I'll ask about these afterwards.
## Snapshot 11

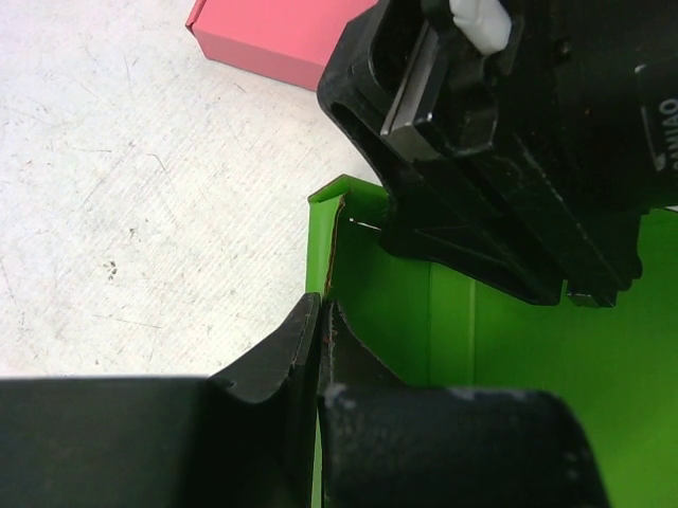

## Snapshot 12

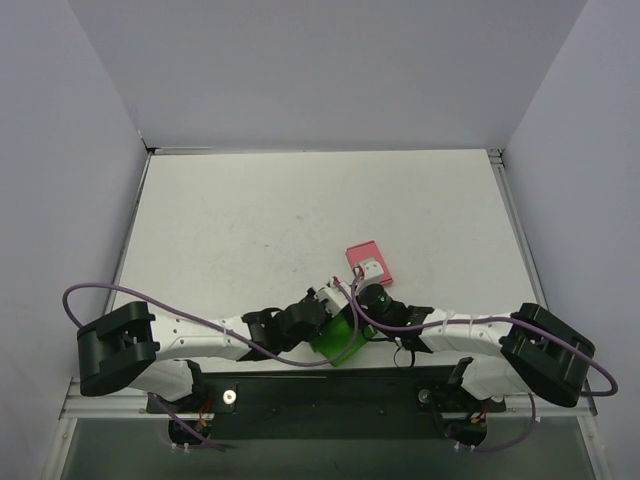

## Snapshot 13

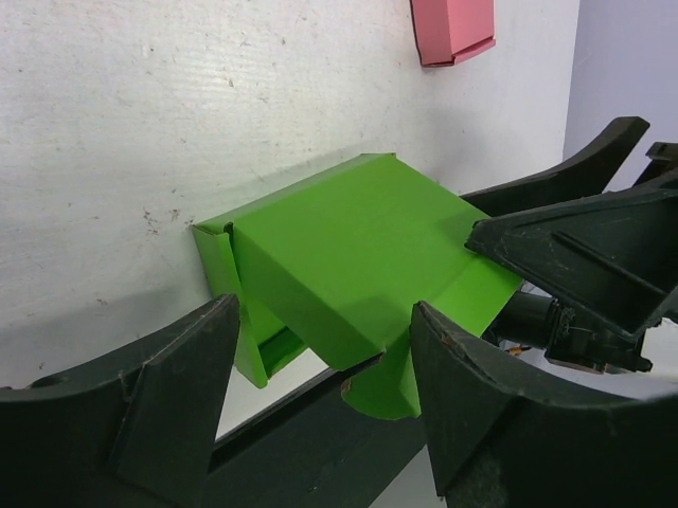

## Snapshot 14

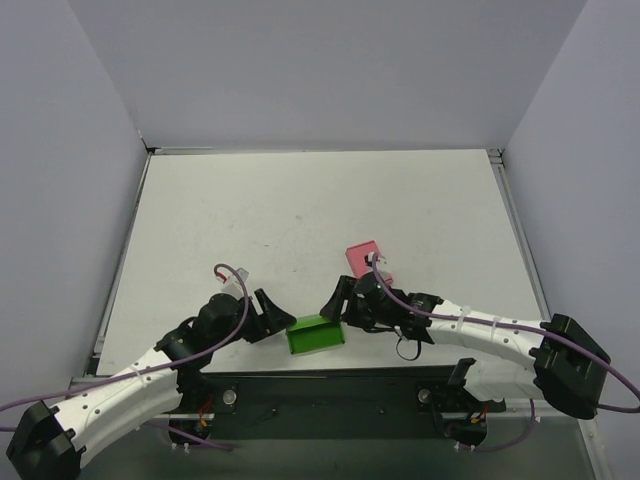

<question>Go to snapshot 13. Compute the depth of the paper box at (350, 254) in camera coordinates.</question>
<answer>6.7 inches</answer>
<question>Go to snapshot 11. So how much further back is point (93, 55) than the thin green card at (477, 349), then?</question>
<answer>4.5 inches</answer>
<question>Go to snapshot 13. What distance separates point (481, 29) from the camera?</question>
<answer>12.2 inches</answer>
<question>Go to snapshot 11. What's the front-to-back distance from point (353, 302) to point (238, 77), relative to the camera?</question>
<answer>3.9 inches</answer>
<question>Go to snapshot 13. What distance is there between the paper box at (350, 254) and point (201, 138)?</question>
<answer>3.2 inches</answer>
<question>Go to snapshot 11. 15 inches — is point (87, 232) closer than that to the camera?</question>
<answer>yep</answer>
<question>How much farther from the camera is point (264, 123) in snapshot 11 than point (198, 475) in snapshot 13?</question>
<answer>5.4 inches</answer>
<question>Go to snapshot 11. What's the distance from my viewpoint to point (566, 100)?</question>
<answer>3.0 inches</answer>
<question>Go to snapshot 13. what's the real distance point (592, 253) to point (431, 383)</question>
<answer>4.2 inches</answer>
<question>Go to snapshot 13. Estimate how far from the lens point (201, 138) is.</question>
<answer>7.0 inches</answer>
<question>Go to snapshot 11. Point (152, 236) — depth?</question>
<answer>9.9 inches</answer>
